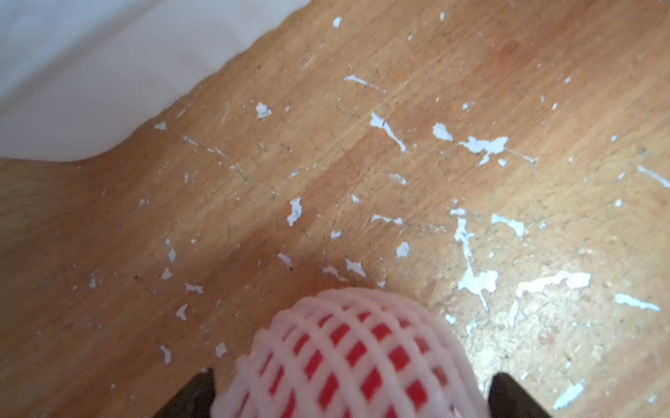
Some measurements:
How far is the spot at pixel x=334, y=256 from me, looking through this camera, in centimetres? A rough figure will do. about 14 centimetres
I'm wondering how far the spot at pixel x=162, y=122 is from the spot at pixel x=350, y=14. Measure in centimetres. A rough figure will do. about 10 centimetres
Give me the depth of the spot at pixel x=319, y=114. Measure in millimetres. about 143 millimetres
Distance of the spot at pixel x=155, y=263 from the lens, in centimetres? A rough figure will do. about 15 centimetres
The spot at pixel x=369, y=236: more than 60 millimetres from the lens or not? yes
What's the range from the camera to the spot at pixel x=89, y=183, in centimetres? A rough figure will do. about 15 centimetres
